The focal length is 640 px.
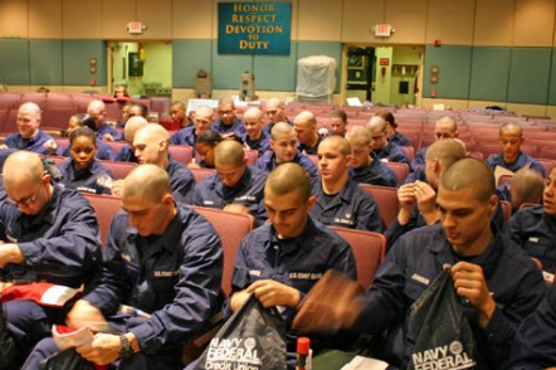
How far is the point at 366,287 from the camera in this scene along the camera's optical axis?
2.77 meters

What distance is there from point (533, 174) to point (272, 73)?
12.3m

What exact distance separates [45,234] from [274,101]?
5633 mm

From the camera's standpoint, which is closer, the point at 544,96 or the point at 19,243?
the point at 19,243

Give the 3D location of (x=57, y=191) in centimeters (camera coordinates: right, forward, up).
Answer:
(-104, 295, -3)

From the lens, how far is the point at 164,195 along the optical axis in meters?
2.56

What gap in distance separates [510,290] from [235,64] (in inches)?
574

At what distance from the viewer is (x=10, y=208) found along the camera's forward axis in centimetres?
297

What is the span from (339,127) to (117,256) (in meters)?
4.18

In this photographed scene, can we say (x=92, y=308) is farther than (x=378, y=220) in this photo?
No

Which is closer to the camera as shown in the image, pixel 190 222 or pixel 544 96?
pixel 190 222

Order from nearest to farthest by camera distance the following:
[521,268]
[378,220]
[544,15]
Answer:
[521,268] < [378,220] < [544,15]

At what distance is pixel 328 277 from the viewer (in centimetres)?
233

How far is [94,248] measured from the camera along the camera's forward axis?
2746 millimetres

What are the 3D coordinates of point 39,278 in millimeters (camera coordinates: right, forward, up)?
(-1036, 2698, -407)

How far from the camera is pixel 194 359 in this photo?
259 centimetres

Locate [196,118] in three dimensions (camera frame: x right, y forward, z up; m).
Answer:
(-0.85, 6.62, 0.69)

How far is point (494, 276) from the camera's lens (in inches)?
86.1

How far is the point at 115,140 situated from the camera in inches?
283

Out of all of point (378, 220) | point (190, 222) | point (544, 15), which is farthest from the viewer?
point (544, 15)

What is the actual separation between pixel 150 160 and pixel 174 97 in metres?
12.8

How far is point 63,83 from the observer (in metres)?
17.1

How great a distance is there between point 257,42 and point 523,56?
6.26 metres
